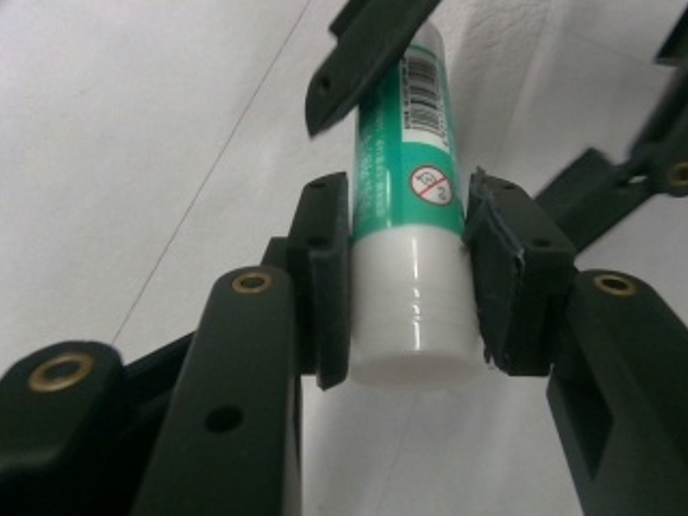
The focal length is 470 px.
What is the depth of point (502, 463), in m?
0.144
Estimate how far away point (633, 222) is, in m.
0.175
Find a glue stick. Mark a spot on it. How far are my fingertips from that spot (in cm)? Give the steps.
Where the fingertips would meet: pixel (396, 237), depth ≈ 10.8 cm
Glue stick: pixel (416, 349), depth ≈ 7.4 cm
Forward = object depth − fingertip depth = 7.4 − 10.8 = -3.4 cm
Right of the fingertips ≈ 0.2 cm
Down from the fingertips ≈ 1.9 cm
Total distance = √(forward² + right² + down²) = √((-3.4)² + 0.2² + 1.9²) = 3.9 cm
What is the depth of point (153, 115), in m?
0.164
